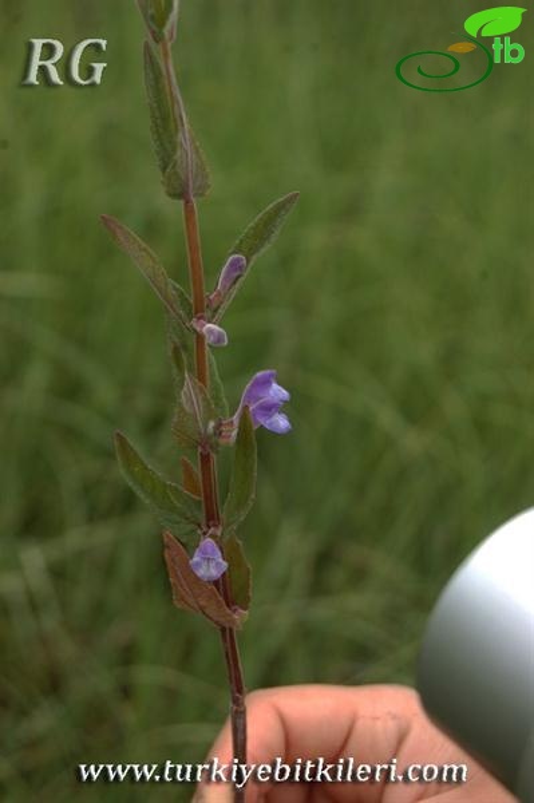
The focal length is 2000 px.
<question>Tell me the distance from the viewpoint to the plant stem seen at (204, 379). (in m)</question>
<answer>0.358 metres</answer>
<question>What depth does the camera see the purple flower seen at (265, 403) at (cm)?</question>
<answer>39.1 centimetres</answer>
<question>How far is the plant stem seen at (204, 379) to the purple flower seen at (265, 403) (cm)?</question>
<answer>3.5 centimetres</answer>
